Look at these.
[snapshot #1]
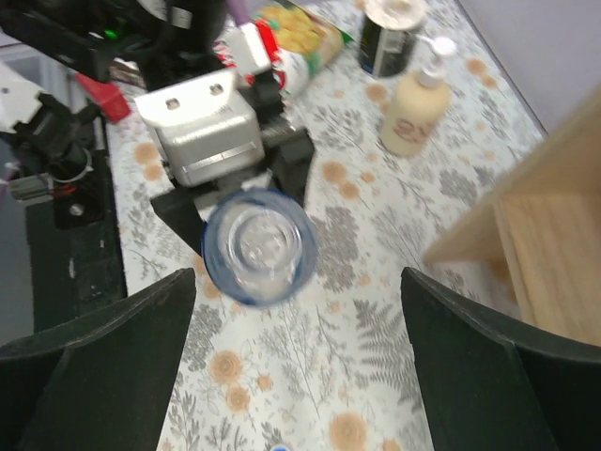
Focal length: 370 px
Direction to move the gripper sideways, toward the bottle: right.
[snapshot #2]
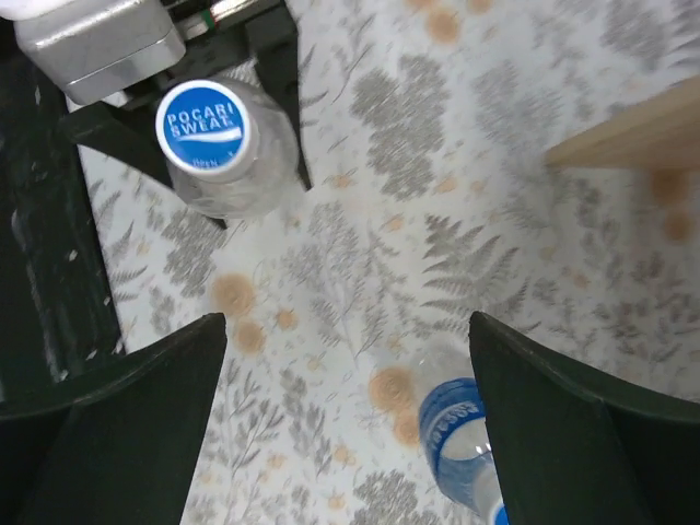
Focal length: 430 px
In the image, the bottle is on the left.
